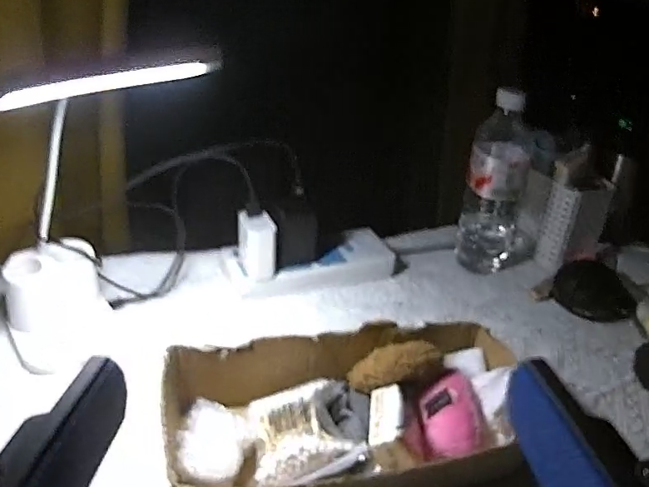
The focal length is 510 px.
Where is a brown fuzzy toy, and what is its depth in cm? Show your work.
Location: (397, 363)
Opposite edges: (347, 376), (441, 353)
Size in pixels = √((441 − 347)² + (376 − 353)²) = 97 px
Actual size ≈ 7.5 cm
Depth = focal length × actual size ÷ size in pixels = 510 × 7.5 ÷ 97 = 39.4 cm
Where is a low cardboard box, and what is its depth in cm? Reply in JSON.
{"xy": [263, 366], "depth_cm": 38.2}
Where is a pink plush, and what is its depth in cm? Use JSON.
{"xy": [448, 408], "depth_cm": 34.5}
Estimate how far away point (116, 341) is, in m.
0.43
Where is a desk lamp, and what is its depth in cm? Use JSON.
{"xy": [55, 299], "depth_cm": 41.9}
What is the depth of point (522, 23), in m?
1.05
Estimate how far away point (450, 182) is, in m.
1.23
